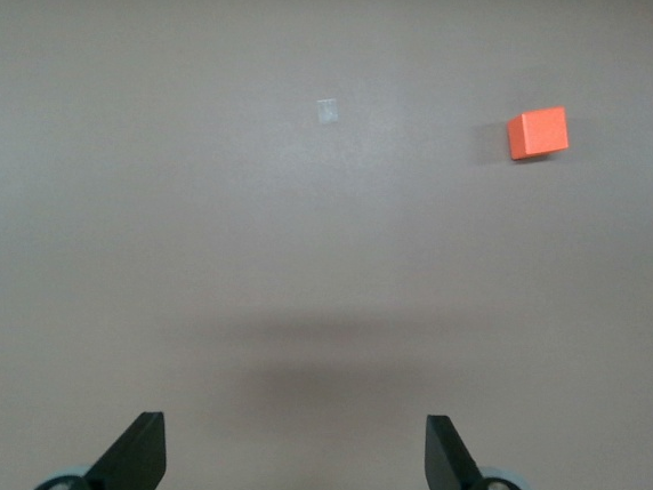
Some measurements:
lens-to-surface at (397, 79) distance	0.563 m
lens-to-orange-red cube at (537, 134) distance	0.523 m
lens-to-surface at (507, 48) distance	0.557 m
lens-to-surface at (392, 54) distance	0.562 m
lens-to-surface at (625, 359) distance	0.576 m
